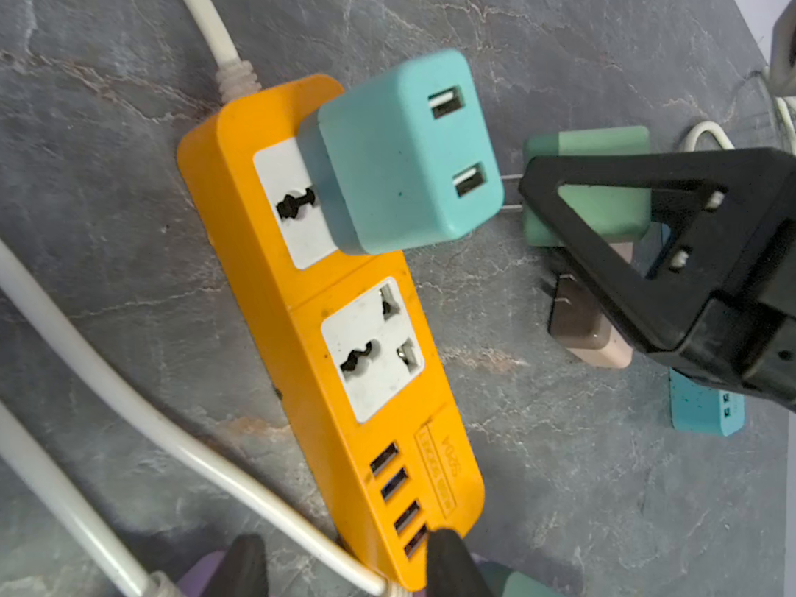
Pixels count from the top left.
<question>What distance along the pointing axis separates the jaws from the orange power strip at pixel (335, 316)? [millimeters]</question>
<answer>71 millimeters</answer>
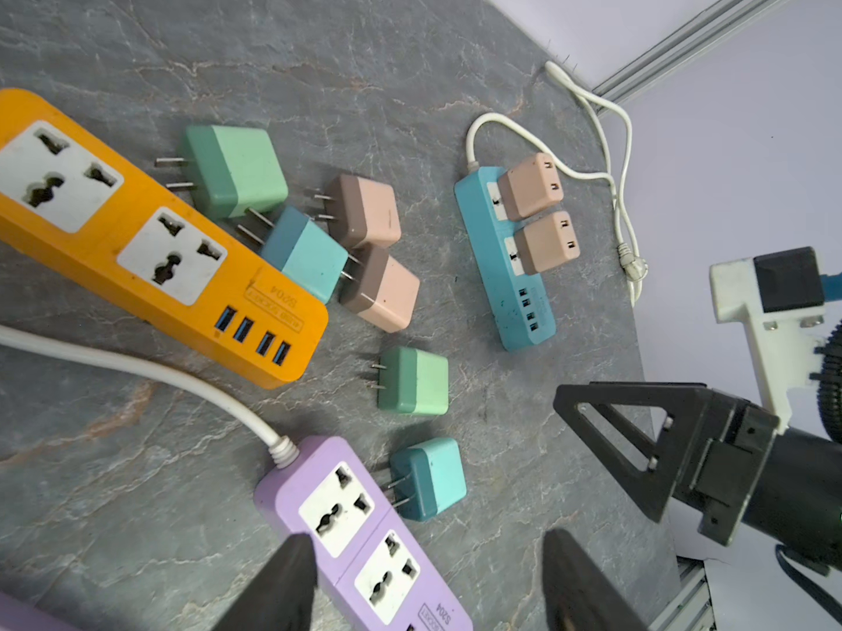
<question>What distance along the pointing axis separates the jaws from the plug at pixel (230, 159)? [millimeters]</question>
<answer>169 millimeters</answer>
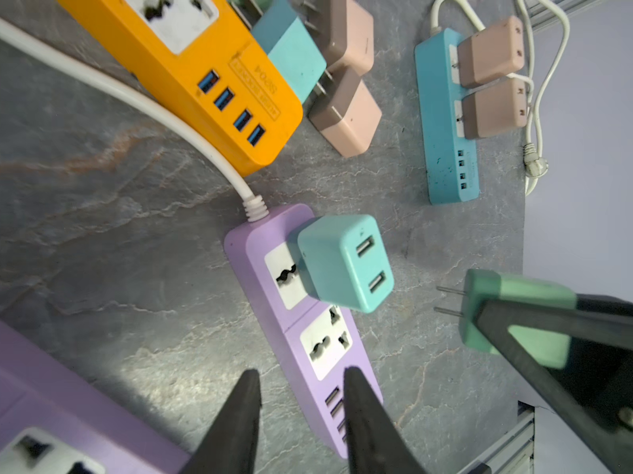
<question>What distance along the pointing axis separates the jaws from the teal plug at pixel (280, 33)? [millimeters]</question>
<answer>123 millimeters</answer>
